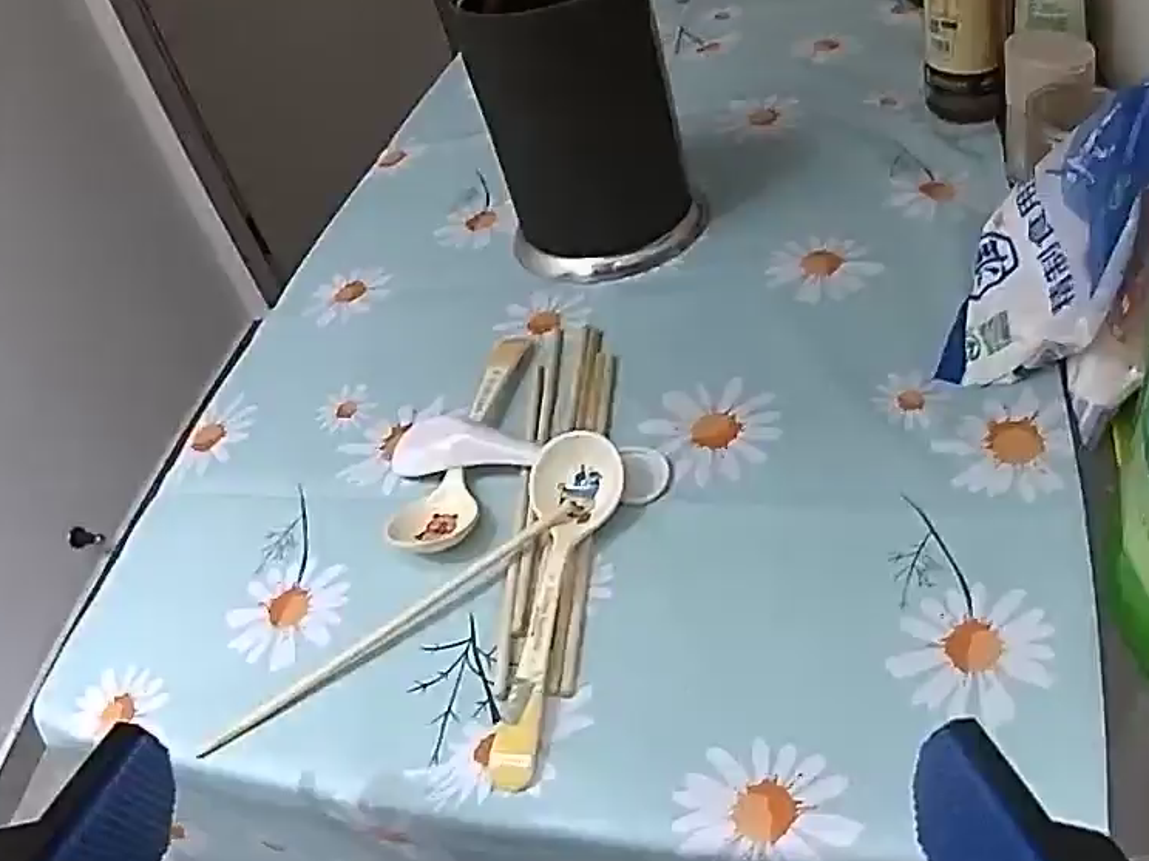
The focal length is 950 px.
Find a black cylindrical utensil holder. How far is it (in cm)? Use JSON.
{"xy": [561, 40], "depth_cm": 43.6}
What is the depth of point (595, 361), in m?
0.482
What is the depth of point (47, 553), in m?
1.646
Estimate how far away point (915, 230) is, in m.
0.490
